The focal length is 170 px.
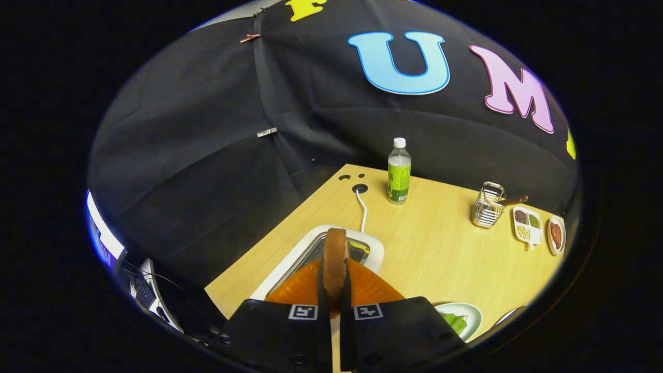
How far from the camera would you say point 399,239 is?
1.213 feet

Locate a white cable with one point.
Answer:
(362, 207)

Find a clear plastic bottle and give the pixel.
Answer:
(399,171)

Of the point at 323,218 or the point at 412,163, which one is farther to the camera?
the point at 412,163

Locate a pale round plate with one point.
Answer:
[474,311]

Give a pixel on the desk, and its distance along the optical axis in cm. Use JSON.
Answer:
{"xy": [440, 248], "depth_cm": 32.0}

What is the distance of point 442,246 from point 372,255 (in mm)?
261

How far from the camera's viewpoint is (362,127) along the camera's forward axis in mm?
607

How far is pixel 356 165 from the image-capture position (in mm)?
761

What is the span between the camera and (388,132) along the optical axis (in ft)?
1.859

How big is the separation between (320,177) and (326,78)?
55.9 cm

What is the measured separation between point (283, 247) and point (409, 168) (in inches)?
15.57

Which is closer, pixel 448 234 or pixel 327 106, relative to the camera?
pixel 448 234

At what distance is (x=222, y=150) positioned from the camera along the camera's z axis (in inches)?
21.47

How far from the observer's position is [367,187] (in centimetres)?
58.3

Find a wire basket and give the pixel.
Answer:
(488, 206)

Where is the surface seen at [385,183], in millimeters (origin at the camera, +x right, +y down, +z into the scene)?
(176, -43, 598)

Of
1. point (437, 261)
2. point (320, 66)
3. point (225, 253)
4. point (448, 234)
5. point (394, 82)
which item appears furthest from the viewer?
point (225, 253)

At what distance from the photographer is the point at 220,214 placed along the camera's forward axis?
23.30 inches

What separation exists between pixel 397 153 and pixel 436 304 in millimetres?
406

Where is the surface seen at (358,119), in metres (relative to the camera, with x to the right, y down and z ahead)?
(0.085, -0.326, 0.591)

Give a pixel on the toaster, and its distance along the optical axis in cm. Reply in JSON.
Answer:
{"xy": [374, 252], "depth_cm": 18.0}

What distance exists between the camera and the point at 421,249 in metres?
0.331
